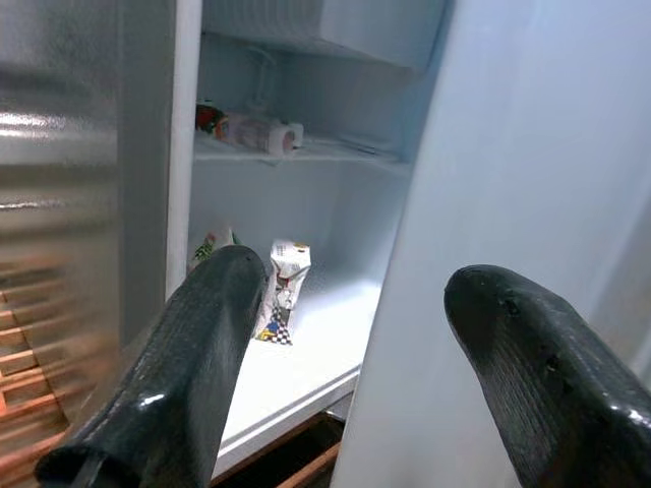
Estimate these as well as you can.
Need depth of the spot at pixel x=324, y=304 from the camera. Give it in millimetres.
540 mm.

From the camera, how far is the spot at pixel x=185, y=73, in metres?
0.176 m.

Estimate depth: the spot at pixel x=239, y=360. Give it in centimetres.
8.3 cm.

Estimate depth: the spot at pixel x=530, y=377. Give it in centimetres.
6.8 cm.

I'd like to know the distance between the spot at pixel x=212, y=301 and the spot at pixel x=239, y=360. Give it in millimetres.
18 mm.

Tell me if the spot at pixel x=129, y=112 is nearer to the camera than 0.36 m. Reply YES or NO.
YES.

